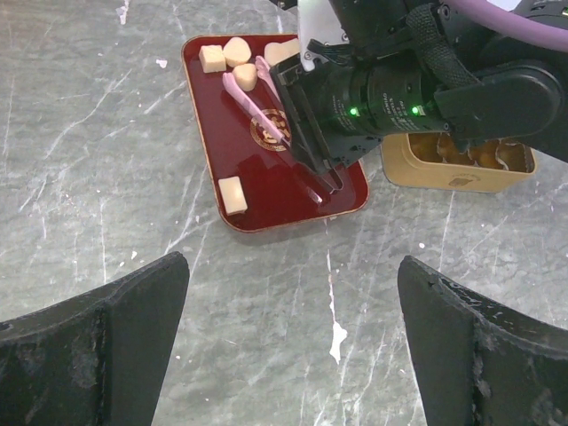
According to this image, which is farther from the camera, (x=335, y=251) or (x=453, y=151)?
(x=453, y=151)

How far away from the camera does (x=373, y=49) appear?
0.218 metres

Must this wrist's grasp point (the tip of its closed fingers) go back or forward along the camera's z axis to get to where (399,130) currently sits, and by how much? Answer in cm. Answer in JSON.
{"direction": "forward", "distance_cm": 10.2}

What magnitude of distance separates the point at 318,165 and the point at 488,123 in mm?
167

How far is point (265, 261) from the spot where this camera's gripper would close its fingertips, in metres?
0.244

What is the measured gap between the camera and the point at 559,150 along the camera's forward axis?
0.183 metres

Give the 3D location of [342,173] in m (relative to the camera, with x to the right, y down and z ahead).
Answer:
(0.068, -0.046, 0.443)

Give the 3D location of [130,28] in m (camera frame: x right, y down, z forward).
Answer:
(-0.175, -0.210, 0.446)

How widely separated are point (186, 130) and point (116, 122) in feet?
0.228

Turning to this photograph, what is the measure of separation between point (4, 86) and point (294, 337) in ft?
1.232

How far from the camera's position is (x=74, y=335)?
0.259 ft

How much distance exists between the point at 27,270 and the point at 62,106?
16.7 centimetres

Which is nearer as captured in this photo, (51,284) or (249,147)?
(51,284)

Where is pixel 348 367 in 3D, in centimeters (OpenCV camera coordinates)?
(6.4, 15.2, 37.2)

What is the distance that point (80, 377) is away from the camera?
8.1 centimetres

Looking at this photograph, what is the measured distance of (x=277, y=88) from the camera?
31.5 centimetres

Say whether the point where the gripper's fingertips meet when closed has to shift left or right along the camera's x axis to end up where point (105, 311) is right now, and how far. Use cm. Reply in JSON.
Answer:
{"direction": "left", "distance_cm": 4.4}

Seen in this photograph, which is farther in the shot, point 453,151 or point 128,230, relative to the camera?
point 453,151

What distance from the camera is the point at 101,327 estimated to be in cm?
8.9

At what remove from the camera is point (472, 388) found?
0.080m

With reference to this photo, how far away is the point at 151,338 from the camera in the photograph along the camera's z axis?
11.7 centimetres

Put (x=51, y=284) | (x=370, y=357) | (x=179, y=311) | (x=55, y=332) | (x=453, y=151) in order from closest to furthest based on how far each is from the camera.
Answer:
(x=55, y=332) < (x=179, y=311) < (x=51, y=284) < (x=370, y=357) < (x=453, y=151)

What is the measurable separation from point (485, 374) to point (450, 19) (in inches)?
6.96

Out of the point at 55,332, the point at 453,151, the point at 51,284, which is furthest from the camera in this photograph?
the point at 453,151

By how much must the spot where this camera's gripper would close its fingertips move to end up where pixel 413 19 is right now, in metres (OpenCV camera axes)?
(0.064, -0.119, 0.045)

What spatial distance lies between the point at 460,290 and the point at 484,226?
0.421 m

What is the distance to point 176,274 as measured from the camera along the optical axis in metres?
0.138
